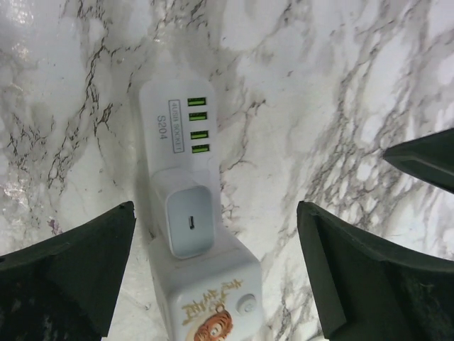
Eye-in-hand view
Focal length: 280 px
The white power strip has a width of 0.056 m.
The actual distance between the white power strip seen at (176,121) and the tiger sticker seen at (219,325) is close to 0.141 m.
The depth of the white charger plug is 0.154 m.
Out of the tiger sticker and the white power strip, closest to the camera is the tiger sticker.
